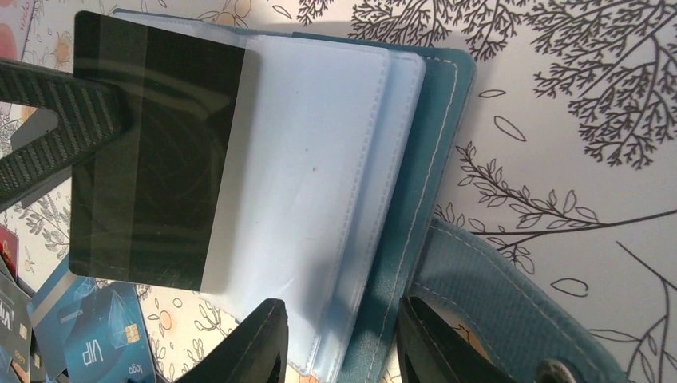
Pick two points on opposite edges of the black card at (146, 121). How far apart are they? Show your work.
True size ≈ 8.6 cm
Edges: (124, 280), (160, 29)
Size in the image = √((160 - 124)² + (280 - 29)²) = 254 px
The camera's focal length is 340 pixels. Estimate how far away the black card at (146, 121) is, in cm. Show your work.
Distance from the camera = focal length · true size / size in the image = 340 · 8.6 / 254 = 11.5 cm
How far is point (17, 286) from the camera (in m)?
0.24
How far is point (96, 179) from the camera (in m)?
0.11
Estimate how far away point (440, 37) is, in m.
0.09
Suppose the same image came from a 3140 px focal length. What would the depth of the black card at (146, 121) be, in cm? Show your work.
Distance from the camera = focal length · true size / size in the image = 3140 · 8.6 / 254 = 106.3 cm
